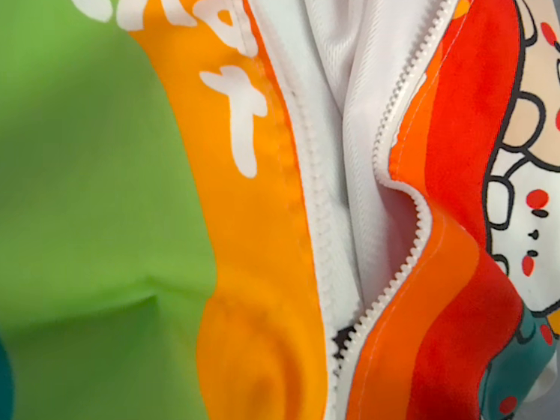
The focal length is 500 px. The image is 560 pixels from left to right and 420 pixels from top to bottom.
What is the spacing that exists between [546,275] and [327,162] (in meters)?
0.139

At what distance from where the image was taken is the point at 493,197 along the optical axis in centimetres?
25.2

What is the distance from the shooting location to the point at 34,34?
0.103 m

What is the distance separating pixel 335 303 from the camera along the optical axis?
0.638 feet

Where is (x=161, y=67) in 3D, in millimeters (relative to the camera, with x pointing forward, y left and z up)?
(124, 29, 32)

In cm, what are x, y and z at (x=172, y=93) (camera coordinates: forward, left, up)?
(12.2, 2.6, 2.6)

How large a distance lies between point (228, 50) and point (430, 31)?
110 millimetres

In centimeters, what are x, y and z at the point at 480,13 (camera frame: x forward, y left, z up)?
(22.2, -8.5, 7.8)

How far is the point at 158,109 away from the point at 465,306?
6.01 inches

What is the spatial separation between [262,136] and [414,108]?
4.57 inches

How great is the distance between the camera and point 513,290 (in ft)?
0.716

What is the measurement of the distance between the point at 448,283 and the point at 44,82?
163 millimetres

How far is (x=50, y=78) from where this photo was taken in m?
0.104

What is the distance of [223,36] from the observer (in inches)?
5.86

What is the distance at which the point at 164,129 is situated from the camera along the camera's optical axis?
11.5 centimetres

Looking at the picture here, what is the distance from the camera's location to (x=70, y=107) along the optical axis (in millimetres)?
105

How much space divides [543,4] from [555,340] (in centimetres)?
15.5

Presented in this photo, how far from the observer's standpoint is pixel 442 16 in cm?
21.8
